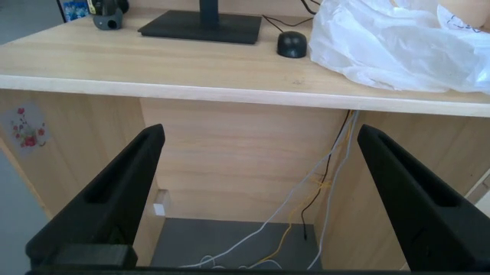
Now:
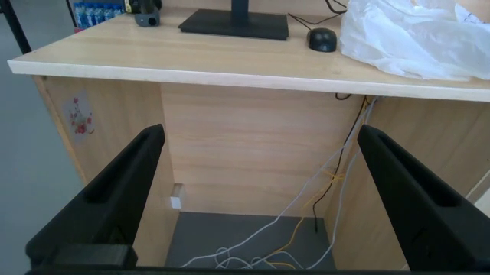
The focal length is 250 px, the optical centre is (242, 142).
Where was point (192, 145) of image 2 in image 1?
[174, 151]
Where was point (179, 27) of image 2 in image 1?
[139, 30]
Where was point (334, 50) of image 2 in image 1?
[303, 55]
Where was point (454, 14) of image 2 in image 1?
[436, 17]
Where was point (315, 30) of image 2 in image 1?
[283, 34]
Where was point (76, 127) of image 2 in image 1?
[23, 139]
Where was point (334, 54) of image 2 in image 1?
[303, 60]
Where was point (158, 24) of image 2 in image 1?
[120, 27]
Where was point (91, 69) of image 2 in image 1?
[29, 80]
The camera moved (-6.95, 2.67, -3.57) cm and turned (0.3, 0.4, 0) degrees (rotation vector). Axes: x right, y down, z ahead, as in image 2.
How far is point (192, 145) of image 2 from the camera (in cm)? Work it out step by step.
Match in image 1: (174, 151)
Lens distortion: small
Corrected for the turn = (174, 151) rotated by (-0.3, -0.4, 0) degrees = (172, 152)
Parallax in x = 172 − 192 = -20 px
Pixels from centre = 172 − 242 = -70 px
Depth = (focal length × move right − pixels from centre × move ahead) ÷ parallax = (250 × (-6.95) − (-70) × (-3.57)) ÷ (-20) = (-1737.5 − 249.9) ÷ (-20) = -1987.4 ÷ (-20) = 99.4 cm
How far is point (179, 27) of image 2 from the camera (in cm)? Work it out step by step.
Match in image 1: (139, 30)
Lens distortion: small
Corrected for the turn = (139, 30) rotated by (-0.3, -0.4, 0) degrees = (137, 31)
Parallax in x = 137 − 179 = -42 px
Pixels from centre = 137 − 242 = -105 px
Depth = (focal length × move right − pixels from centre × move ahead) ÷ parallax = (250 × (-6.95) − (-105) × (-3.57)) ÷ (-42) = (-1737.5 − 374.85) ÷ (-42) = -2112.35 ÷ (-42) = 50.3 cm
